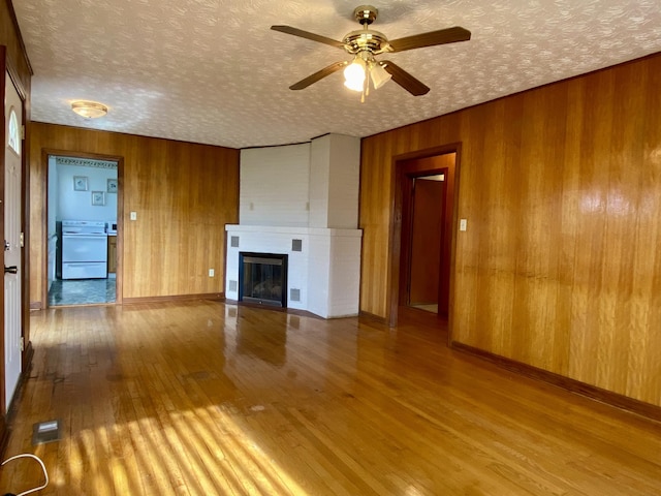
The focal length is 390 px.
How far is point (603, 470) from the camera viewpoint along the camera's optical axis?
1.98 meters

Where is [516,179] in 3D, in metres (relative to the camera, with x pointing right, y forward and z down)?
(1.65, 3.46, -0.61)

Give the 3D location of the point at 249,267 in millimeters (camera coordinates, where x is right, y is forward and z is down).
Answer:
(-1245, 5992, 293)

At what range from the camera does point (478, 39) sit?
2.49 meters

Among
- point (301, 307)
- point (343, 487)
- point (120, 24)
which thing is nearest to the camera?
point (343, 487)

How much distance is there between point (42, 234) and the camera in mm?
5074

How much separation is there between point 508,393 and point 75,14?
12.7ft

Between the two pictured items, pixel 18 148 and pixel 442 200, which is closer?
pixel 18 148

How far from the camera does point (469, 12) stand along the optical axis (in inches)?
86.7

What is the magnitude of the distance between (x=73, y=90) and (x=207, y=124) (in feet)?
4.73

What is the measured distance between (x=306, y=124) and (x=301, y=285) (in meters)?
2.16

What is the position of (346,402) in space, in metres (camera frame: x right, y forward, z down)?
(0.11, 2.66, 1.05)

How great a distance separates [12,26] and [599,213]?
13.6 ft

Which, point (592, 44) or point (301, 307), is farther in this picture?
point (301, 307)

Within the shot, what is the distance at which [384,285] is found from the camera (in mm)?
4941

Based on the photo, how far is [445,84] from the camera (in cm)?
326

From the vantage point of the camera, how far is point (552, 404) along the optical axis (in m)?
2.76

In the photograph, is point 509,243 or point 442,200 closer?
point 509,243

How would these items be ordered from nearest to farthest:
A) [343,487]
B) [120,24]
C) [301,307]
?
[343,487] → [120,24] → [301,307]

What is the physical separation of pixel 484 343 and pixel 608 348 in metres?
1.06

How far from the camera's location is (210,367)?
3.22m

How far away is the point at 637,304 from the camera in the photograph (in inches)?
105

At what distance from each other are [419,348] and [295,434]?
2.09m
